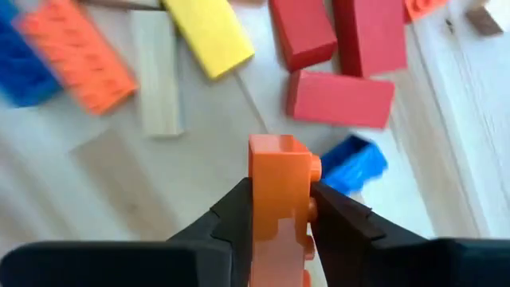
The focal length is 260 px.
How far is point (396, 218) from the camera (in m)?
0.210
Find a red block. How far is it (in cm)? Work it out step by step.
Location: (331, 99)
Edges: (337, 125), (343, 76)
Size in pixels = sqrt((343 - 337)**2 + (125 - 76)**2) = 49 px
True size ~ 2.9 cm
Depth = focal length * true size / size in pixels = 260 * 2.9 / 49 = 15.4 cm
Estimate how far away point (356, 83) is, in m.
0.150
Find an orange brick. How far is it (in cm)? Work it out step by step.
Location: (84, 60)
Edges: (56, 72), (101, 36)
Size in pixels = sqrt((101 - 56)**2 + (72 - 36)**2) = 58 px
True size ~ 3.3 cm
Depth = focal length * true size / size in pixels = 260 * 3.3 / 58 = 14.8 cm
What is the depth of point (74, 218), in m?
0.187
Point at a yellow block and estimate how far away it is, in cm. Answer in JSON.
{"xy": [204, 17], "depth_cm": 13.6}
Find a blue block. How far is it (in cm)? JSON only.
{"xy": [355, 163], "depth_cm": 16.0}
